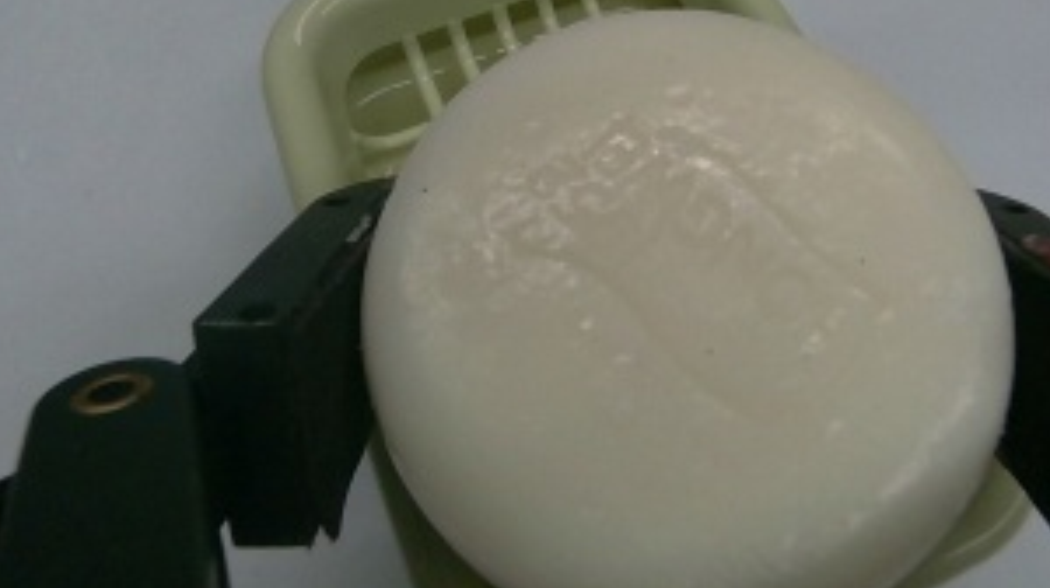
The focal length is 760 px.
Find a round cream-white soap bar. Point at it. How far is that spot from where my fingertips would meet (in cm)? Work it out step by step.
Where the fingertips would meet: at (653, 236), depth ≈ 11.4 cm
Round cream-white soap bar: at (687, 295), depth ≈ 6.9 cm
Forward = object depth - fingertip depth = 6.9 - 11.4 = -4.5 cm
Right of the fingertips ≈ -0.1 cm
Down from the fingertips ≈ 0.2 cm
Straight-line distance = √(forward² + right² + down²) = √((-4.5)² + (-0.1)² + 0.2²) = 4.5 cm
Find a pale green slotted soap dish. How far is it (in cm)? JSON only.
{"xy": [411, 19], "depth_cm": 13.5}
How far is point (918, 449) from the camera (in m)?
0.064
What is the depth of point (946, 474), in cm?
6.3
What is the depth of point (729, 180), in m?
0.072
